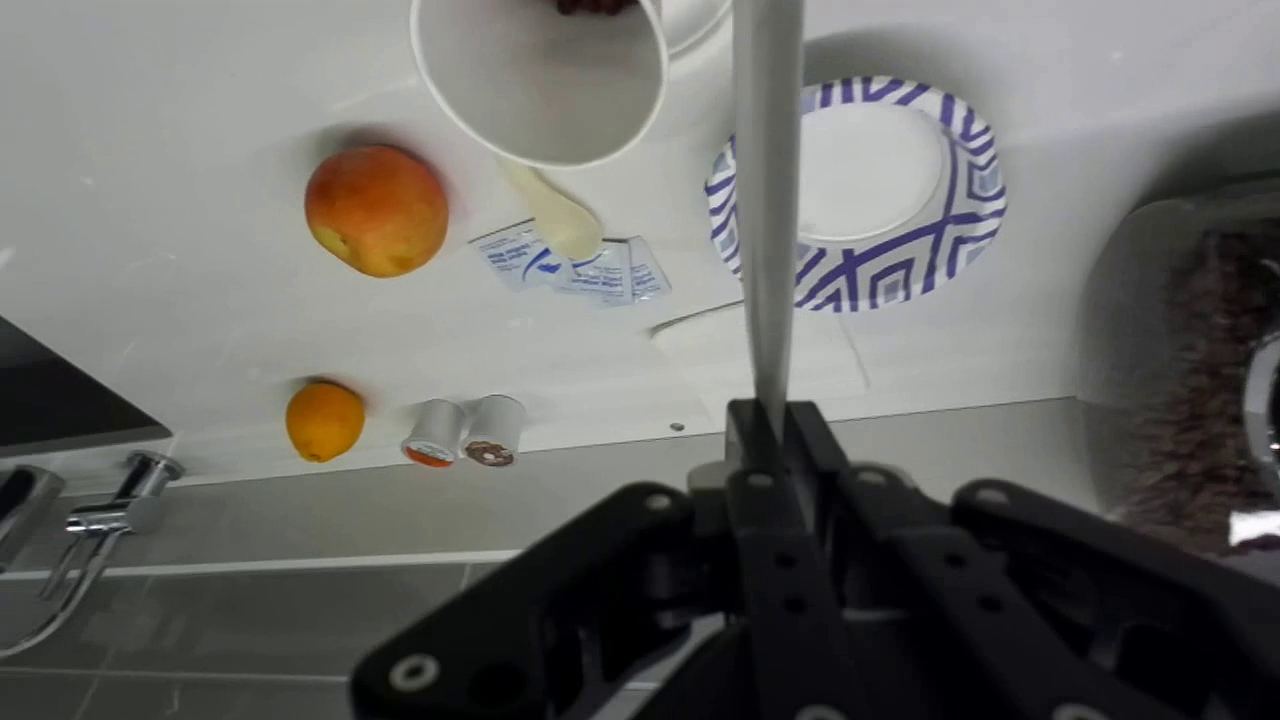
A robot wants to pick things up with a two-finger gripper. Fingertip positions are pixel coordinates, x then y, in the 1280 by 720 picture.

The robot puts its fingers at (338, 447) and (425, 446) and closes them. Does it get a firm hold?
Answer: No

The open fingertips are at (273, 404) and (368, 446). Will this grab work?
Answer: Yes

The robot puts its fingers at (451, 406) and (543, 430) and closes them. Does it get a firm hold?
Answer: Yes

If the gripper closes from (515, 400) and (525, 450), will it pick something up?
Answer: Yes

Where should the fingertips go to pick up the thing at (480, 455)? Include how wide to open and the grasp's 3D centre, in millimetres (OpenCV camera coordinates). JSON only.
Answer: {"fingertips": [[458, 411], [533, 434]], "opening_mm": 66, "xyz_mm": [-126, 50, 623]}

